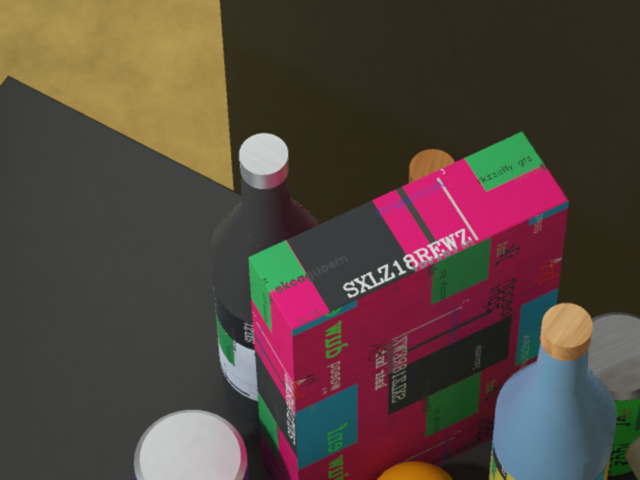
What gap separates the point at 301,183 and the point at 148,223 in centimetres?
62.9

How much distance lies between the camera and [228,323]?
75.31 inches

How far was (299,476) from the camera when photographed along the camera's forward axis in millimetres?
1905

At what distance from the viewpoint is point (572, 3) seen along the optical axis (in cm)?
224.2

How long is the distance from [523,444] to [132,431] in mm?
342

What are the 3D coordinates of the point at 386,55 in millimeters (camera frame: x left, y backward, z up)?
(-56, -2456, 157)

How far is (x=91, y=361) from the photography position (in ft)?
6.722

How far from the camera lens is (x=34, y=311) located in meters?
2.070

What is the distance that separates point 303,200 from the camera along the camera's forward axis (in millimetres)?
2749

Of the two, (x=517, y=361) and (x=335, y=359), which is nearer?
(x=335, y=359)

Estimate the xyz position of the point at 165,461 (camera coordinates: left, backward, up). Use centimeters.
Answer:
(10.1, -188.6, -14.4)

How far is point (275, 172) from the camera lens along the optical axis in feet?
5.817

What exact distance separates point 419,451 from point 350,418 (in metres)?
0.112

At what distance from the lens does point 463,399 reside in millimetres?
1936

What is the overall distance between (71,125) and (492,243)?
486 millimetres

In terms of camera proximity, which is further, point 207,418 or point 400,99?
point 400,99

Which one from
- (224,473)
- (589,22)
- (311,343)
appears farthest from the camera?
(589,22)
